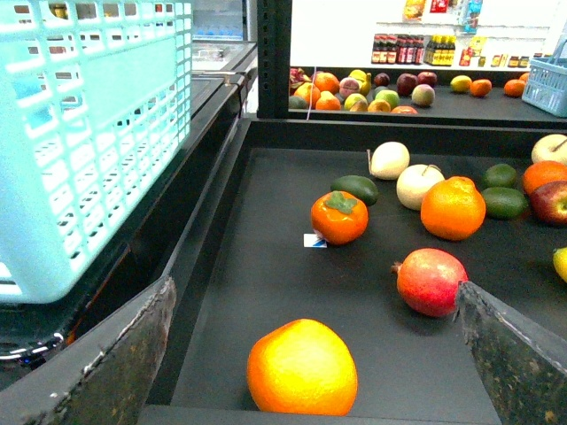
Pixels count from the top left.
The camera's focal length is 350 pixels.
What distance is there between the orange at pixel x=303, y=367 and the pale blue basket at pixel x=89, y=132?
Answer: 9.4 in.
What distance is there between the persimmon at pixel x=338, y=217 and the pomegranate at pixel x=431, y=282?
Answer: 7.1 in.
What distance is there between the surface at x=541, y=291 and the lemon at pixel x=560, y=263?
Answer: 2.0 in.
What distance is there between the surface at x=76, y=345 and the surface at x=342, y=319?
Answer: 16.1 in.
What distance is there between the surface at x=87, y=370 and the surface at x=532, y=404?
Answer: 3.5 in.
